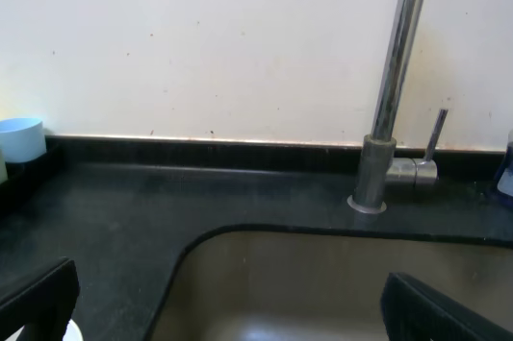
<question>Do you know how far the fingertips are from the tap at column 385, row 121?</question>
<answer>~12.9 in</answer>
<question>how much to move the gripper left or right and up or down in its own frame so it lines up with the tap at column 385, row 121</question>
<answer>6.8 in right and 1.7 in down</answer>
